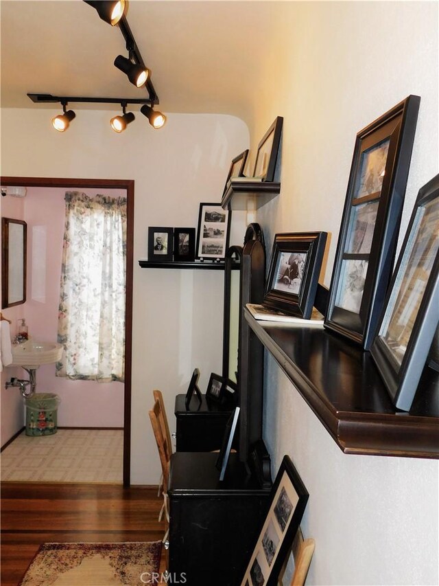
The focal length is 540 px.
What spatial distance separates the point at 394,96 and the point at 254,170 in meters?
1.81

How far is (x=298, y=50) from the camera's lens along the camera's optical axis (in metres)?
1.73

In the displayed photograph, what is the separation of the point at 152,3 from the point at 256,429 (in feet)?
5.55

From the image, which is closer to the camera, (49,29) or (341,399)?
(341,399)

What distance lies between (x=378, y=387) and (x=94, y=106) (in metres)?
3.34

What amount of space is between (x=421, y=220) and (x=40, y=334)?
483 cm

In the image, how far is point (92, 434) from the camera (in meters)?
4.96

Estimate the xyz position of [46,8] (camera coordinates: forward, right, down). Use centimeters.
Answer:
(206, -67, -109)

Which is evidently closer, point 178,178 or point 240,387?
point 240,387

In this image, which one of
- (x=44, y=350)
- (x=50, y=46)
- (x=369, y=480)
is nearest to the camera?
(x=369, y=480)

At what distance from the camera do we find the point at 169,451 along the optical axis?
3100 millimetres

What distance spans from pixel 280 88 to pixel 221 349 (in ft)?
6.67

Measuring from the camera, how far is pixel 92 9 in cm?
205

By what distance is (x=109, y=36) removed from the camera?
232 cm

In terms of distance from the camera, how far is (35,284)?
199 inches

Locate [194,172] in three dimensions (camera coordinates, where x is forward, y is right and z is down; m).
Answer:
(3.65, -0.17, -0.82)

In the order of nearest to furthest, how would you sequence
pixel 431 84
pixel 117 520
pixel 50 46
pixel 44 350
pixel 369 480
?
pixel 431 84 → pixel 369 480 → pixel 50 46 → pixel 117 520 → pixel 44 350

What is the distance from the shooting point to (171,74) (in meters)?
2.82

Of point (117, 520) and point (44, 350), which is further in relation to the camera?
point (44, 350)

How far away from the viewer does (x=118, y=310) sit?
496 centimetres

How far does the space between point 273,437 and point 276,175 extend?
104 centimetres

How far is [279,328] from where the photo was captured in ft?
3.39

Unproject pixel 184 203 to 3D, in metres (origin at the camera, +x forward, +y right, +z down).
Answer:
(3.66, -0.24, -0.61)
